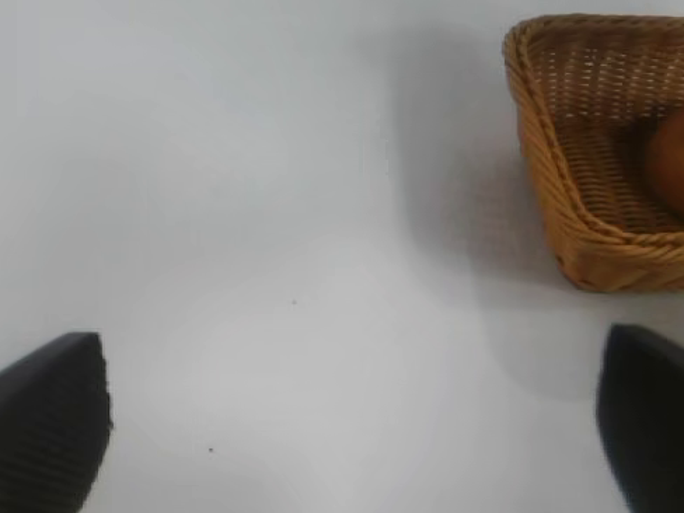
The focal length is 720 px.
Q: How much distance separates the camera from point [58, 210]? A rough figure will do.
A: About 18 inches.
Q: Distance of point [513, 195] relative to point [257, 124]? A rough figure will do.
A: About 7 inches.
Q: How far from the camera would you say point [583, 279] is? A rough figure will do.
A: About 16 inches.
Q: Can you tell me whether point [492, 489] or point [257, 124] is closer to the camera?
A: Point [492, 489].
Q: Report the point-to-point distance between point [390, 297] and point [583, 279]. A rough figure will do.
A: About 4 inches.
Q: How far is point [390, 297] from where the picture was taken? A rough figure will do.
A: About 17 inches.
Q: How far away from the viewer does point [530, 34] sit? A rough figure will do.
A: About 18 inches.
